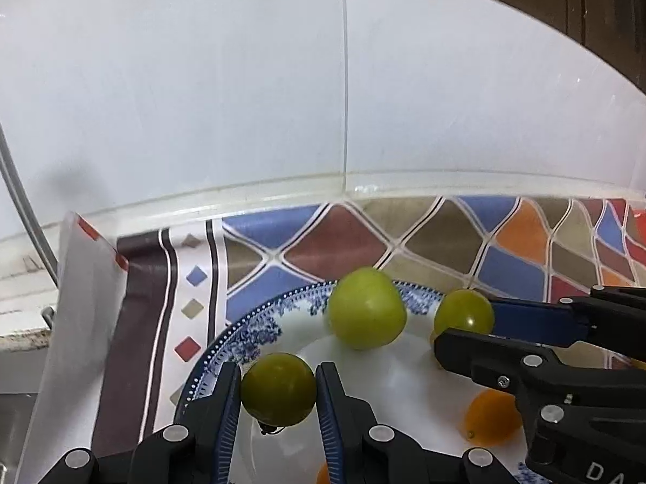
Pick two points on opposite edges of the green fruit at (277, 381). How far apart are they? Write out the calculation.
Actual size ~ 2.7 cm
Opposite edges: (275, 352), (281, 427)
Size in the image = sqrt((281 - 275)**2 + (427 - 352)**2) = 75 px
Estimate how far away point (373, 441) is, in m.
0.072
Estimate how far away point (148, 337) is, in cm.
22.1
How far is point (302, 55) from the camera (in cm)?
19.9
